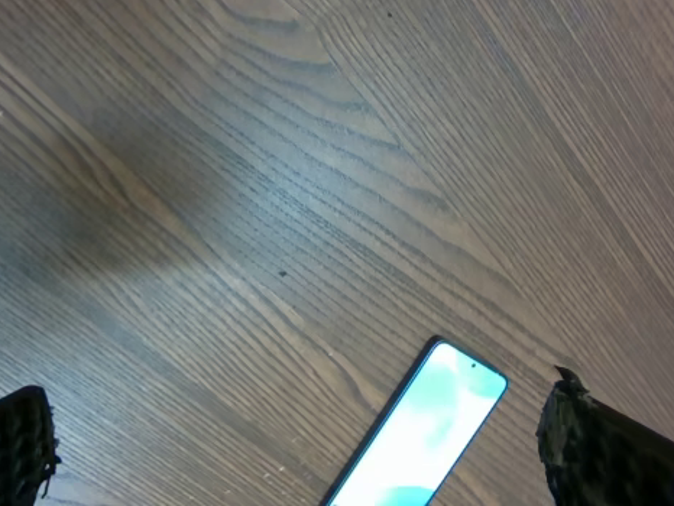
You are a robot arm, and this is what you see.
- how far r the fingers from the phone
- 10.9 inches
